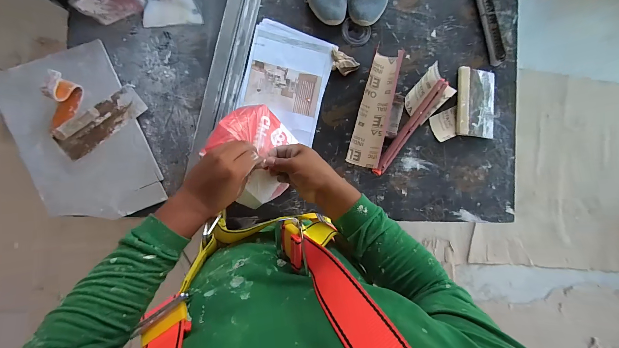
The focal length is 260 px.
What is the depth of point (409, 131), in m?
0.708
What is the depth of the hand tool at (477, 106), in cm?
74.0
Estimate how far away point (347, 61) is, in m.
0.697
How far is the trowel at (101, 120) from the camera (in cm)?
60.8
